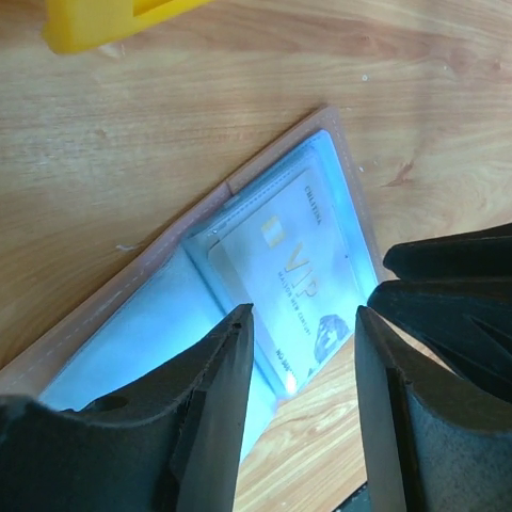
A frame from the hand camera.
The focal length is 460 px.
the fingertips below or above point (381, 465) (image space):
Above.
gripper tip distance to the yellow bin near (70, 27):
3.9 in.
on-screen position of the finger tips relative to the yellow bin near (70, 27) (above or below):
Below.
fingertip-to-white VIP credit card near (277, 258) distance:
1.4 in.
